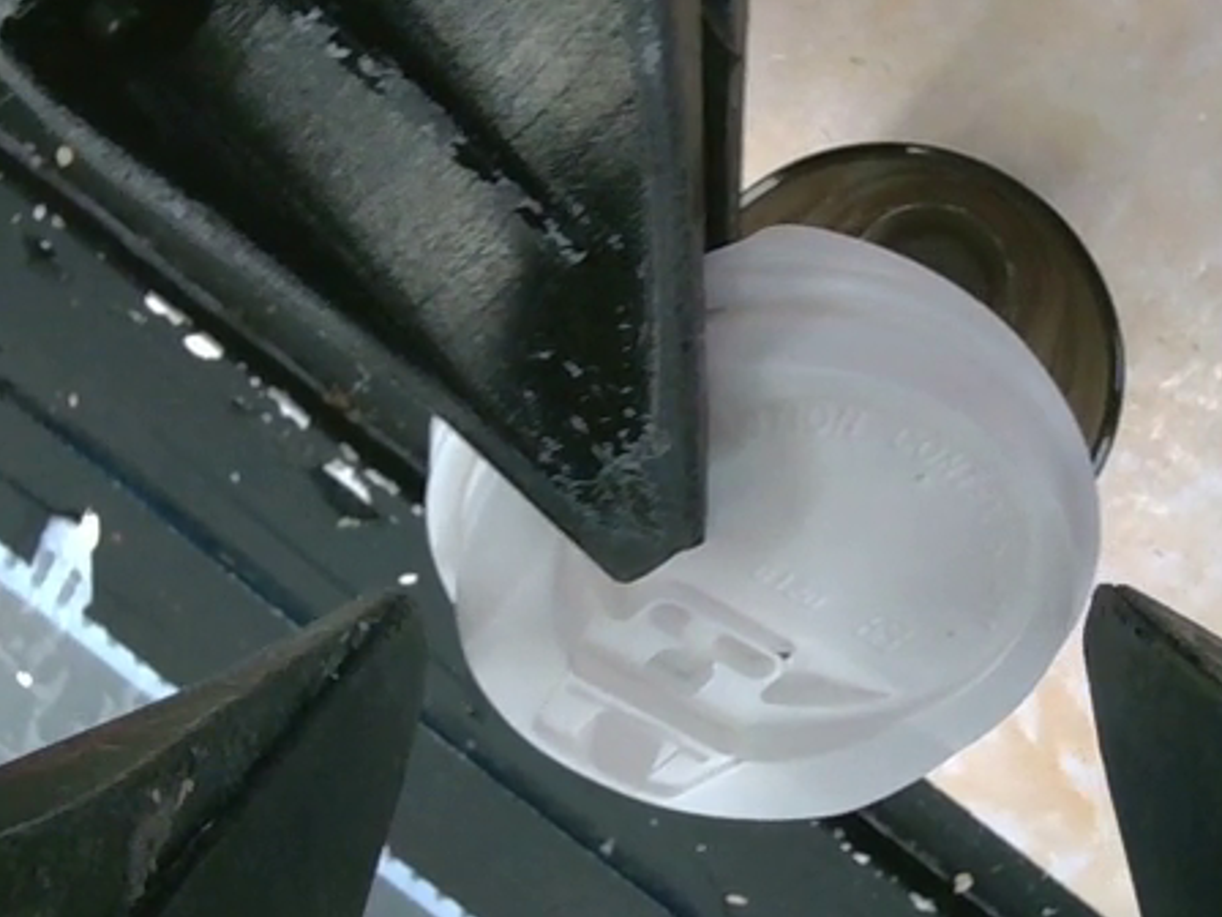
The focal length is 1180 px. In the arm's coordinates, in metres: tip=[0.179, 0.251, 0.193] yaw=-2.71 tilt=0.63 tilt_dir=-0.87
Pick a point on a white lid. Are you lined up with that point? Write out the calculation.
White lid: at (754, 686)
Spot straight below the gripper: (752, 612)
Error right in the picture ≈ 0.000 m
Error up in the picture ≈ -0.011 m
Picture right, in the arm's axes = (cos(yaw), sin(yaw)) = (cos(-2.71), sin(-2.71)) = (-0.908, -0.418)
Picture up, in the arm's axes = (-sin(yaw), cos(yaw)) = (0.418, -0.908)
Move = error right * picture right + error up * picture up = 0.000 * (-0.908, -0.418) + (-0.011) * (0.418, -0.908) = (-0.005, 0.010) m
Target = tip + move = (0.179, 0.251) + (-0.005, 0.010) = (0.174, 0.261) m
Distance to move = sqrt((-0.005)^2 + 0.010^2) = 0.011 m
Lined up (within 0.02 m)? 0.011 < 0.02, so yes
